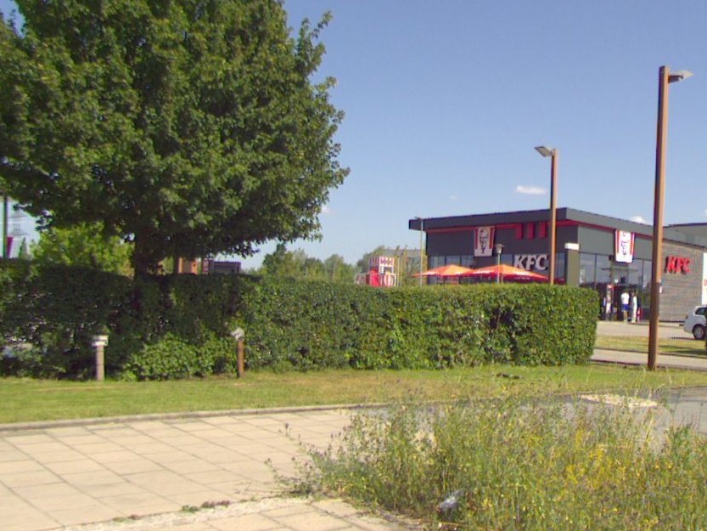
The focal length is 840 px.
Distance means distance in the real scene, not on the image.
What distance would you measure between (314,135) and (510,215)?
44.3 m

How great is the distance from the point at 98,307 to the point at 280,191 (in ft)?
8.82

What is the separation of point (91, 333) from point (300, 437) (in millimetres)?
4604

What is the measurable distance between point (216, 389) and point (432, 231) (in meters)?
53.2

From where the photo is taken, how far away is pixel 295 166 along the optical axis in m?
11.2

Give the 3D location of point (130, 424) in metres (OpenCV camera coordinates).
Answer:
(-1.94, 1.34, 7.41)

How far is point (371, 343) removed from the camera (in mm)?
13721

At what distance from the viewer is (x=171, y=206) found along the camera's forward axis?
9.75 metres

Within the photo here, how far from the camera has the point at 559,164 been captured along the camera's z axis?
27.4 m

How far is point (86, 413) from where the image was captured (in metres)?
7.58

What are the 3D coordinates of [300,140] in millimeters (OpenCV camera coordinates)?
(-650, -1506, 10733)

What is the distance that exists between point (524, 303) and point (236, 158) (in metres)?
7.42

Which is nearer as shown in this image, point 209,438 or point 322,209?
point 209,438

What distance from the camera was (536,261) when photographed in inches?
2109

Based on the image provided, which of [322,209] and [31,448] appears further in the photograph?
[322,209]

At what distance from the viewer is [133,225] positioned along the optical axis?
10696 millimetres

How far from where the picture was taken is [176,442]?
676 centimetres

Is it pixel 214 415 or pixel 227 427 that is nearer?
pixel 227 427

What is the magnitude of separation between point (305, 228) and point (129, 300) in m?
2.63

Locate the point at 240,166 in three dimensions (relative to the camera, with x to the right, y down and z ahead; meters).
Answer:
(-1.28, -1.08, 9.80)

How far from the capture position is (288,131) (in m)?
10.3

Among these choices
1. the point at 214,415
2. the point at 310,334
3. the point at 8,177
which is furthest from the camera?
the point at 310,334

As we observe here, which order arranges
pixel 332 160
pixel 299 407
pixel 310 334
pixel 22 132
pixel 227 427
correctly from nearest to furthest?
pixel 227 427
pixel 299 407
pixel 22 132
pixel 332 160
pixel 310 334
